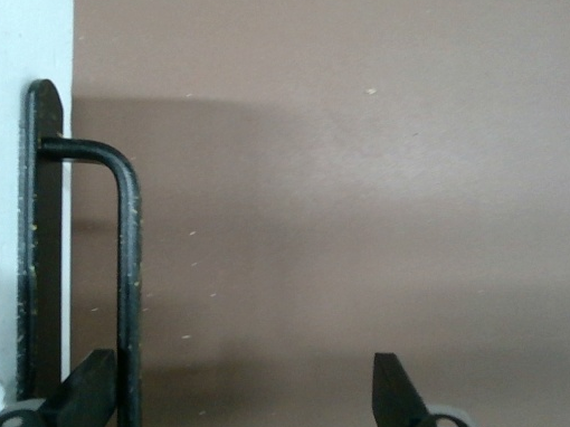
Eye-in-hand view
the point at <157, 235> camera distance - 0.29 m
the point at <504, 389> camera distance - 0.32 m
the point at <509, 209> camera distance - 0.33 m
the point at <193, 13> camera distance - 0.30 m
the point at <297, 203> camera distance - 0.31 m
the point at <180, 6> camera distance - 0.30 m
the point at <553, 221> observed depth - 0.34 m
